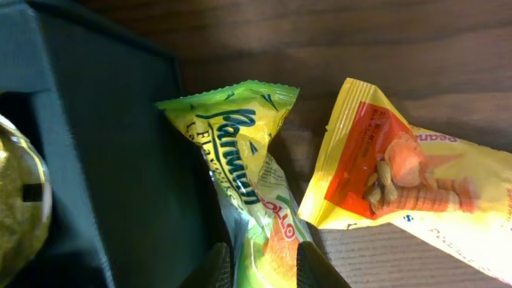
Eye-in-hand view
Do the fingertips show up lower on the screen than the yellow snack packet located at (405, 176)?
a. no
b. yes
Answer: b
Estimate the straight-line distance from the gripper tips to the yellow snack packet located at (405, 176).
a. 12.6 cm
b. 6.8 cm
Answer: b
